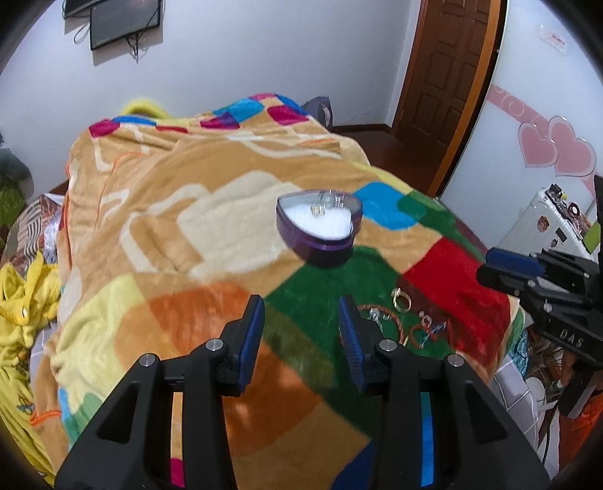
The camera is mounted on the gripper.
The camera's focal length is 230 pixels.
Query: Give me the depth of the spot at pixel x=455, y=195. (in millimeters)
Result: roughly 1068mm
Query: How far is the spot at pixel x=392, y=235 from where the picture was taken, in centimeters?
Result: roughly 27.2cm
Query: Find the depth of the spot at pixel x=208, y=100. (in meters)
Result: roughly 1.126m
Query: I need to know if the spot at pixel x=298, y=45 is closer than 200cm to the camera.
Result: yes
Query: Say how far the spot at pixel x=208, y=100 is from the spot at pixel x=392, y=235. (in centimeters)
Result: roughly 138.4cm
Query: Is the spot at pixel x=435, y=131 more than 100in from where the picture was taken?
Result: no
